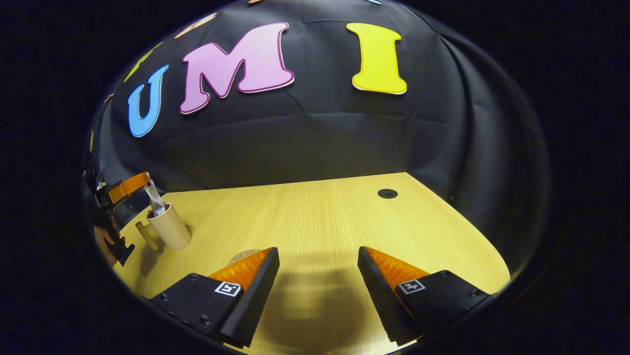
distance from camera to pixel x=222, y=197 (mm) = 458
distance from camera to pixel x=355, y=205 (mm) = 354
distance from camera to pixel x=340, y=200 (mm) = 383
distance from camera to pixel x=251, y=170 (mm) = 479
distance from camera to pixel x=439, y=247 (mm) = 183
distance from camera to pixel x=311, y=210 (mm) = 355
